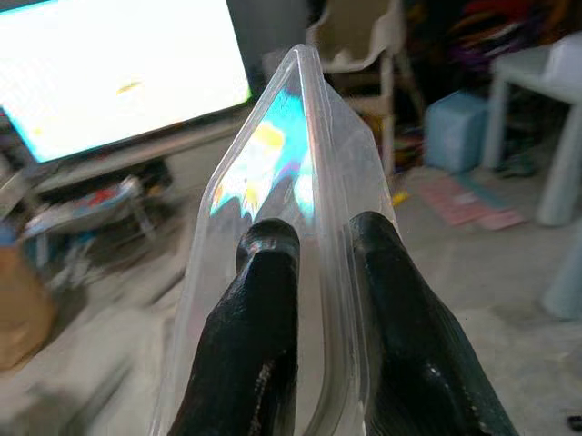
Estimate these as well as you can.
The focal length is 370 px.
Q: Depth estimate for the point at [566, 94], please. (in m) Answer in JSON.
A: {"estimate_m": 1.004}
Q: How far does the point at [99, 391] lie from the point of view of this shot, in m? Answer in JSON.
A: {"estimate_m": 1.048}
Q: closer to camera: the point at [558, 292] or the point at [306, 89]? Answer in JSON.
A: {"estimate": "point at [306, 89]"}
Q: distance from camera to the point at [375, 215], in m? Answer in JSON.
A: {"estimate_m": 0.093}
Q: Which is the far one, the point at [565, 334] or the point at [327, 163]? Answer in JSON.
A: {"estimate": "point at [565, 334]"}
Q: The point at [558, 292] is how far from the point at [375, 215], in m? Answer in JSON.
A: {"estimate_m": 1.053}
